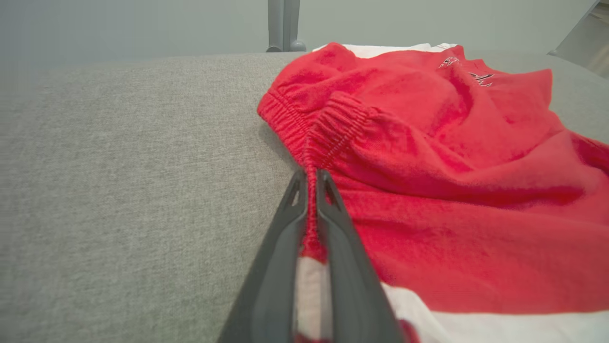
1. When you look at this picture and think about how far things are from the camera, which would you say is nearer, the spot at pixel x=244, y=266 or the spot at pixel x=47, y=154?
The spot at pixel x=244, y=266 is closer to the camera.
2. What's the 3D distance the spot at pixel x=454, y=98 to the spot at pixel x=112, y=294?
Somewhere around 21.3 cm.
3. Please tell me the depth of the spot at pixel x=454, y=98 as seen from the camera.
That's 15.4 cm.
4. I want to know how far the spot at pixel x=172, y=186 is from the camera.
It's about 12.2 cm away.
